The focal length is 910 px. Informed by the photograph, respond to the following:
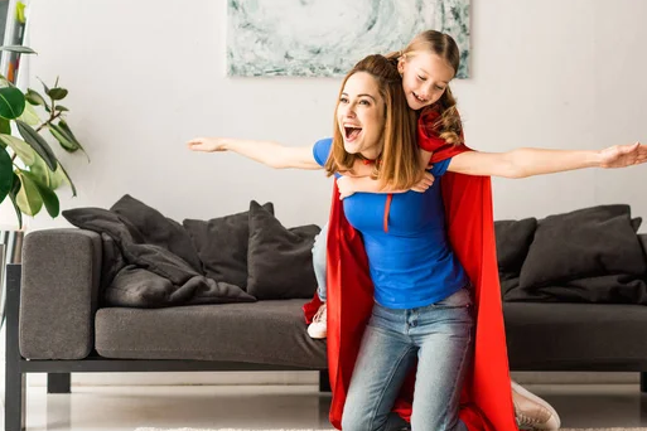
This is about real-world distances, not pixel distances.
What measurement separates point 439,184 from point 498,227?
1.13 m

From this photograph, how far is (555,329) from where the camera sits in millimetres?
3246

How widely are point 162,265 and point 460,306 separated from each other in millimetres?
1201

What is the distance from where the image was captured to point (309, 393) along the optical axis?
4.19m

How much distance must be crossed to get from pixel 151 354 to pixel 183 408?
651 millimetres

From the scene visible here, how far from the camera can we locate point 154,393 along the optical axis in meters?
4.13

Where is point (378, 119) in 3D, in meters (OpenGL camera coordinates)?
(0.17, 0.30, -2.79)

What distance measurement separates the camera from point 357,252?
3020mm

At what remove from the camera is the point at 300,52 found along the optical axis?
14.1 feet

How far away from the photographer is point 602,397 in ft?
13.4

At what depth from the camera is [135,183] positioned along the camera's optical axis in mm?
4289

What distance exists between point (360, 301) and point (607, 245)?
1.31m

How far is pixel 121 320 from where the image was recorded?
318 centimetres

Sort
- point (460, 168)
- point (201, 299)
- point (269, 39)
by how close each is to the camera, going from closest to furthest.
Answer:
point (460, 168), point (201, 299), point (269, 39)

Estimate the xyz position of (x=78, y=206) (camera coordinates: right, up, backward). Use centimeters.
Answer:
(-114, 4, -425)

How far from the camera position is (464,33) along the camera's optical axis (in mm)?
4334

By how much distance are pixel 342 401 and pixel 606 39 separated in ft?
7.83

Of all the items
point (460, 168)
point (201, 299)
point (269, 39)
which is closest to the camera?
point (460, 168)

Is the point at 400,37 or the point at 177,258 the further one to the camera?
the point at 400,37

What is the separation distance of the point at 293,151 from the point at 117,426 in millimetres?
1262

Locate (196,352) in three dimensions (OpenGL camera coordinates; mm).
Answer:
(-448, -481, -3181)

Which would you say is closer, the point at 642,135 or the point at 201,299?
the point at 201,299

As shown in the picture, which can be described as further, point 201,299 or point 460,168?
point 201,299
